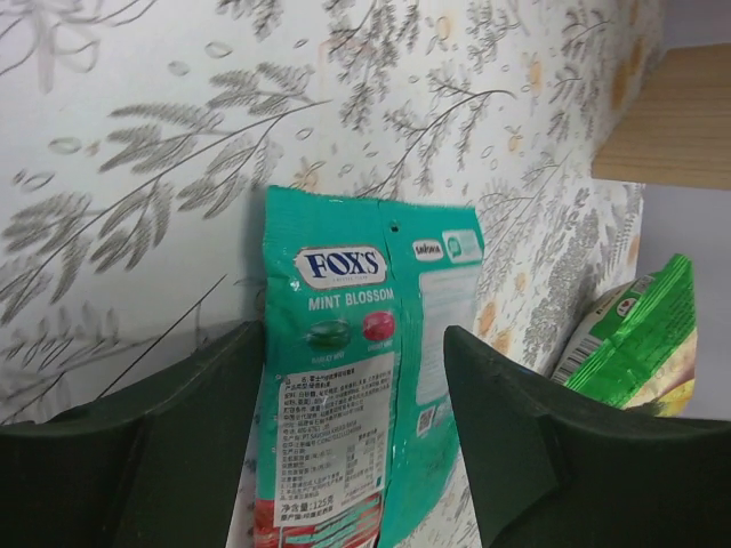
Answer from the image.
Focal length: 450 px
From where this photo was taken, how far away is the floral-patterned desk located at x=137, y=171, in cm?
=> approx. 11.5 cm
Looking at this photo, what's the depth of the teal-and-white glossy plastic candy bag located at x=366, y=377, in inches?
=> approx. 6.5 in
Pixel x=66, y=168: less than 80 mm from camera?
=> no
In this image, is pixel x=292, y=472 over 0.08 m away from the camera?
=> yes
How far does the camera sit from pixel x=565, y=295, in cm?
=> approx. 38.6 cm
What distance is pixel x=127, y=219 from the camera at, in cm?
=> approx. 11.6 cm
